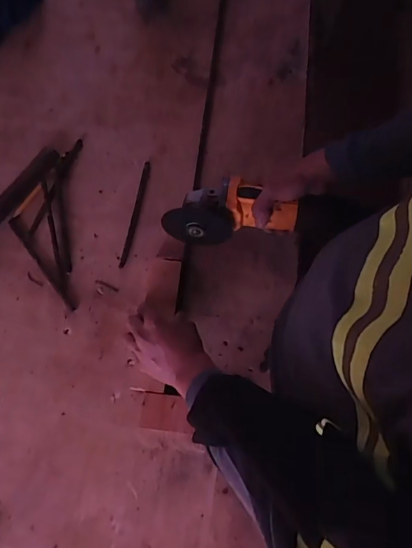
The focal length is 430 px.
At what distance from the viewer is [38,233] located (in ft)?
2.346

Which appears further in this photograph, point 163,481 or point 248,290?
point 248,290

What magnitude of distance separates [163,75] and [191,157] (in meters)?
0.186

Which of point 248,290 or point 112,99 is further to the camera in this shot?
point 112,99

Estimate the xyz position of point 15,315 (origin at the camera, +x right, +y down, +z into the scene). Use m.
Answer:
(-0.303, 0.064, 0.679)

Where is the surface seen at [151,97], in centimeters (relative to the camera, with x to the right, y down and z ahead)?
(-10.6, -34.1, 79.8)

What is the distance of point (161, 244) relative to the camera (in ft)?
2.351

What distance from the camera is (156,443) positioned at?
0.642m

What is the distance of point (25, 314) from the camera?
2.235 feet

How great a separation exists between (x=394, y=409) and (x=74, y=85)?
786 millimetres

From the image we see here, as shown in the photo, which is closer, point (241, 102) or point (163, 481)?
point (163, 481)

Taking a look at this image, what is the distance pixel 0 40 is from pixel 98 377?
68.2cm

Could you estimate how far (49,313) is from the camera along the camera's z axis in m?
0.683

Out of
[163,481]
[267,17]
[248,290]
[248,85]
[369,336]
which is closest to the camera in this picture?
[369,336]

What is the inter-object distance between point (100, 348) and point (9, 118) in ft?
1.566

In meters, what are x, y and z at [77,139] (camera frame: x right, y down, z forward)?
(-0.239, -0.252, 0.768)

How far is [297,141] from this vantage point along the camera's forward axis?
2.656 feet

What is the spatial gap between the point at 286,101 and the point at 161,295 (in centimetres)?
42.5

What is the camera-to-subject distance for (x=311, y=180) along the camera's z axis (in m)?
0.576

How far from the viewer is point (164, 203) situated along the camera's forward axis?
2.444ft

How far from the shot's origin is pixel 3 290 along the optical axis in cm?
68.8

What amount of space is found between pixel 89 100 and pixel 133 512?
0.690 m

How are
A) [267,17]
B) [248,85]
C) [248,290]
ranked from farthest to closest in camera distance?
1. [267,17]
2. [248,85]
3. [248,290]
